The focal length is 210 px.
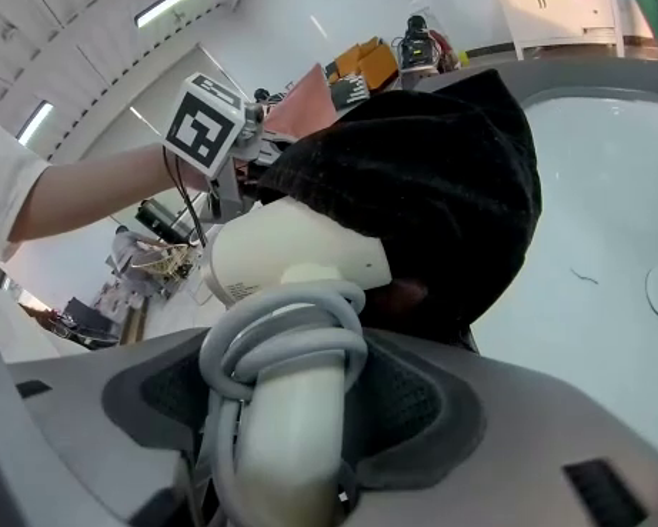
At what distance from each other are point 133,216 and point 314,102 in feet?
13.087

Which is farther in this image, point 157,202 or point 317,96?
point 157,202

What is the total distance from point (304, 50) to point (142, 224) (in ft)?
14.281

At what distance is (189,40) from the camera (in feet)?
6.987

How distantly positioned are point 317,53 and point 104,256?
17.559 feet

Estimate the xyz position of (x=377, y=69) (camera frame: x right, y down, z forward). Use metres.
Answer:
(0.727, -2.388, 2.106)

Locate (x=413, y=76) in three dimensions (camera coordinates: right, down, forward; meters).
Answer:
(0.733, -1.412, 1.310)

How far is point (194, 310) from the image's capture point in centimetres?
194.4

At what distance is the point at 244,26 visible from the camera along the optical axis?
2466 millimetres

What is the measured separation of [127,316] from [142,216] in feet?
5.608

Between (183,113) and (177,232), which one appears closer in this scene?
(183,113)

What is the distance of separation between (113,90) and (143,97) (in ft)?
1.905

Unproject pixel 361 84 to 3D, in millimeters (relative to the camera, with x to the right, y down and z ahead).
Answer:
(508, -2213, 2215)

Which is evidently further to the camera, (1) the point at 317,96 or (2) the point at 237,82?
(2) the point at 237,82

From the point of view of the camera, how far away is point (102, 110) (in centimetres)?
185.6

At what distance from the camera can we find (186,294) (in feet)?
7.336

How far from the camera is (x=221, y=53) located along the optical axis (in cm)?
260.7

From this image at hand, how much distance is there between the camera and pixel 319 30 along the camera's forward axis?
2180 mm

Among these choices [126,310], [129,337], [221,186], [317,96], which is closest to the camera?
[221,186]

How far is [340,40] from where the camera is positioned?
7.280ft

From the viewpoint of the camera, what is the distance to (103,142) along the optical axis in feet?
7.330

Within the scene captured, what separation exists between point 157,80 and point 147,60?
16.83 inches

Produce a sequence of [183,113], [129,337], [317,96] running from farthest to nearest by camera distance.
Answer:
[129,337]
[317,96]
[183,113]
